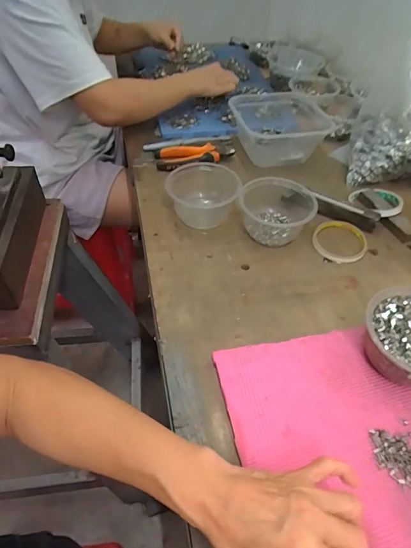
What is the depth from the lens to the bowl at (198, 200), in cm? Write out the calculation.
Edge pixels: (165, 187), (241, 187)
Physical size across the view ≈ 12.2 cm
Size in pixels = 241 − 165 = 76 px
Focal length ≈ 370 px
Depth = focal length × physical size ÷ size in pixels = 370 × 12.2 ÷ 76 = 59.4 cm
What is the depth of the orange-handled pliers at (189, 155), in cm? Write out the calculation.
Edge pixels: (155, 162), (234, 149)
Physical size across the view ≈ 15.4 cm
Size in pixels = √((234 − 155)² + (162 − 149)²) = 80 px
Depth = focal length × physical size ÷ size in pixels = 370 × 15.4 ÷ 80 = 71.2 cm
